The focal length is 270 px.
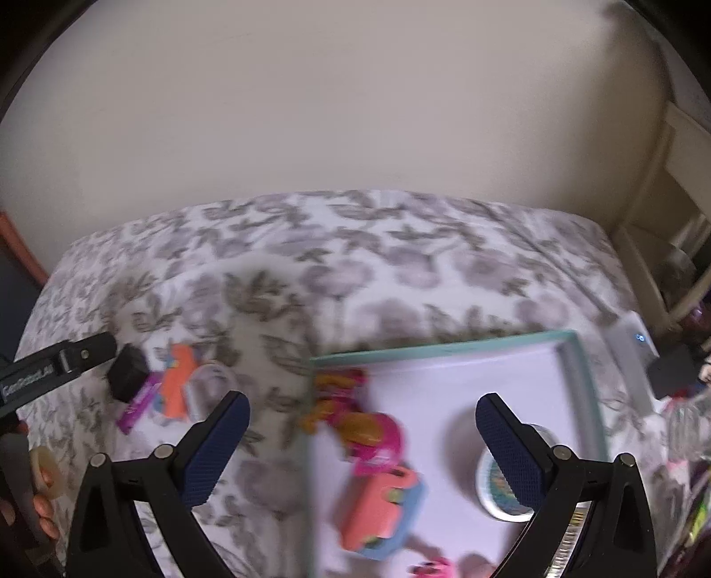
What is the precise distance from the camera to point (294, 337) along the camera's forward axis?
0.775ft

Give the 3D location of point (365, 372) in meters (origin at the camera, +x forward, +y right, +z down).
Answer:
(0.205, 0.004, 0.045)

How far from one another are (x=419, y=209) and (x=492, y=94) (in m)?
0.188

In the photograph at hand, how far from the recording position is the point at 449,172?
0.321 meters

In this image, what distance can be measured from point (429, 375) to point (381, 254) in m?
0.135

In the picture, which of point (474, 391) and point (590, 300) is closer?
point (474, 391)

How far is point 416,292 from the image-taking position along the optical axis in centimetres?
25.3

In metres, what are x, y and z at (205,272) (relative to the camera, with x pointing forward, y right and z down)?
(0.288, -0.186, -0.049)

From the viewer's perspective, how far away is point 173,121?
26.2cm

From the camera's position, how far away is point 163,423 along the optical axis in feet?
0.643

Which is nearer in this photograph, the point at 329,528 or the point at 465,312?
the point at 329,528

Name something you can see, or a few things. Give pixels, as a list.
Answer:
- round tin (502, 487)

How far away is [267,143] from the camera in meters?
0.306

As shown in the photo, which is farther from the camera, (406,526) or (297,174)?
(297,174)

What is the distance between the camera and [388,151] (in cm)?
30.9

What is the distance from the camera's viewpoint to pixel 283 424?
0.645 ft

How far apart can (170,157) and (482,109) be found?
467 millimetres

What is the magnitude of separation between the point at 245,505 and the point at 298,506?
45mm
